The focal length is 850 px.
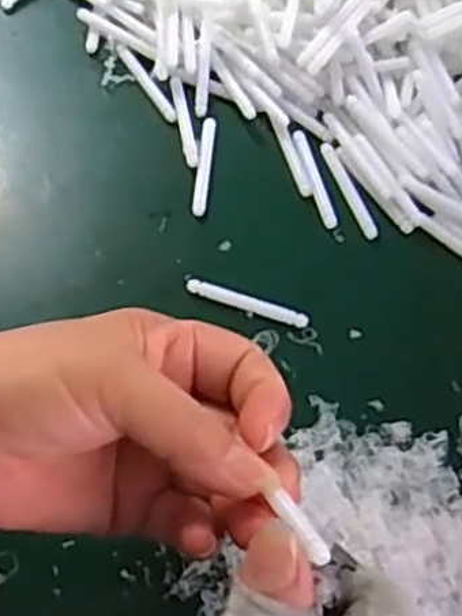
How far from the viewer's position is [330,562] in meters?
0.248

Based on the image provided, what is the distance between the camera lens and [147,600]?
342mm

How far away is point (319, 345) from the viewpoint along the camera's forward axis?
1.323 ft

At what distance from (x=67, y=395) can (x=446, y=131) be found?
0.281m

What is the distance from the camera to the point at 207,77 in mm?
460

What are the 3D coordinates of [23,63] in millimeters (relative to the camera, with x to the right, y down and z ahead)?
(-115, -136, 464)

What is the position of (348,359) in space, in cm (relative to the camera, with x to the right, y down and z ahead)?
(5.4, 2.4, 40.2)

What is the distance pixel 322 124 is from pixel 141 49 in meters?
0.107

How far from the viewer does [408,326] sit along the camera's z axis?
1.355ft

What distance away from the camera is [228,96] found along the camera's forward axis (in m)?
0.462

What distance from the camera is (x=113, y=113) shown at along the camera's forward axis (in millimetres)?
454

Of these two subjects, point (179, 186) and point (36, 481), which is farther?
point (179, 186)

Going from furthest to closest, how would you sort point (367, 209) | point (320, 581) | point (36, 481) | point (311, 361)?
point (367, 209) > point (311, 361) > point (36, 481) > point (320, 581)

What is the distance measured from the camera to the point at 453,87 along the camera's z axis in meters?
0.465

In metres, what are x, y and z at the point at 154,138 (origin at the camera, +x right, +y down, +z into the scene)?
(-0.041, -0.090, 0.447)

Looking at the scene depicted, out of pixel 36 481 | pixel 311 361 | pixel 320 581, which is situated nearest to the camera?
pixel 320 581

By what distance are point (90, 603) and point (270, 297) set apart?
16.2 centimetres

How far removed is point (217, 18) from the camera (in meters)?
0.464

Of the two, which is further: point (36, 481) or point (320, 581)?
point (36, 481)

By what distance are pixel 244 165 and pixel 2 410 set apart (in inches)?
8.86

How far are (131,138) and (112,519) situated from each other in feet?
0.725

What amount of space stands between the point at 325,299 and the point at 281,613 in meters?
0.200
